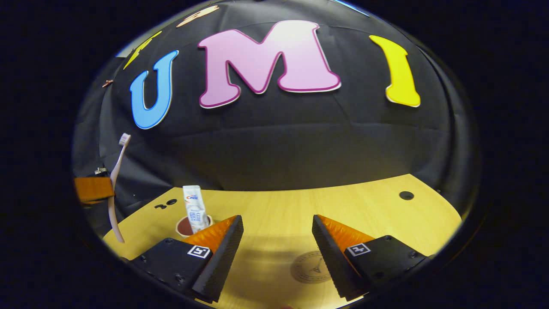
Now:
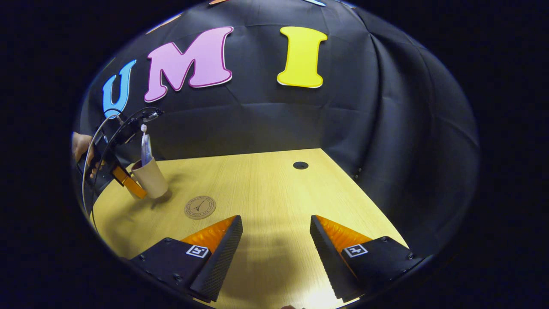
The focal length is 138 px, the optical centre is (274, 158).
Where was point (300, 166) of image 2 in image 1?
[408, 197]
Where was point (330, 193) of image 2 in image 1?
[437, 222]
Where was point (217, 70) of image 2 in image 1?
[319, 71]
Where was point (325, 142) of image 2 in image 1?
[413, 167]
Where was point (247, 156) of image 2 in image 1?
[345, 189]
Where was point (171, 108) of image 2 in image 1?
[249, 120]
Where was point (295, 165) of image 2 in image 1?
[401, 195]
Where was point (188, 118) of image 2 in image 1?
[275, 137]
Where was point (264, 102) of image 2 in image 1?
[375, 122]
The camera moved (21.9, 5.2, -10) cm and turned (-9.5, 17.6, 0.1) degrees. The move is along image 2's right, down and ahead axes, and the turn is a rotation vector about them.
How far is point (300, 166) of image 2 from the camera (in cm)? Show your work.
Match in image 1: (408, 197)
Lens distortion: too large to triangulate
Estimated depth ≈ 49.0 cm
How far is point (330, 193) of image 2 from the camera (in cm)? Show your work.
Match in image 1: (437, 222)
Lens distortion: too large to triangulate
Estimated depth ≈ 33.7 cm
